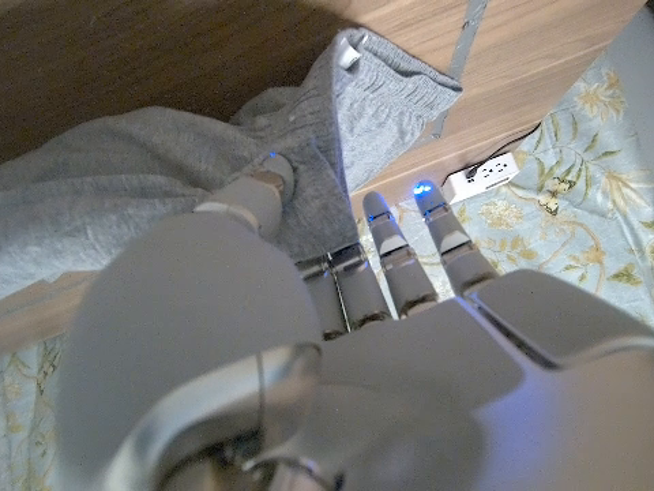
the surface at (642, 115) depth value = 50.6in
d(the surface at (530, 162), the surface at (112, 44)) = 29.9in
closer: the surface at (112, 44) or the surface at (25, 325) = the surface at (112, 44)
measured depth of the surface at (124, 52) = 8.2in
the surface at (606, 62) depth estimate = 24.2in
the surface at (462, 221) depth estimate = 27.4in
distance the surface at (462, 221) to the surface at (124, 52) = 26.2in
